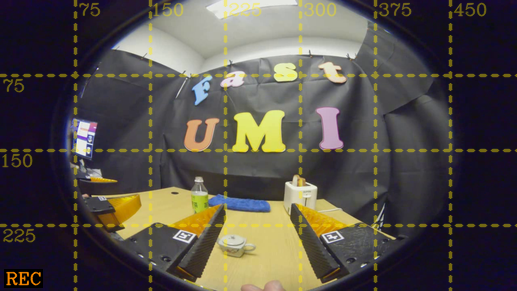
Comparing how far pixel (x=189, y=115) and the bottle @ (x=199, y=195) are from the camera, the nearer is the bottle @ (x=199, y=195).
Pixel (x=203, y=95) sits 102.1 cm from the camera.
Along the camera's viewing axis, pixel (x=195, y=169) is 86.1 cm out.
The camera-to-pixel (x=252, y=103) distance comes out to 88.1 cm.
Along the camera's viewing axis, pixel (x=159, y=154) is 92.0 cm out.
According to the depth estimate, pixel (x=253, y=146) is 81.7 cm from the camera.
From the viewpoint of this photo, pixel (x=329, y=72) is 76.1 cm away.
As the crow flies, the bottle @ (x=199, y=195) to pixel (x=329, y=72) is 123.8 cm.
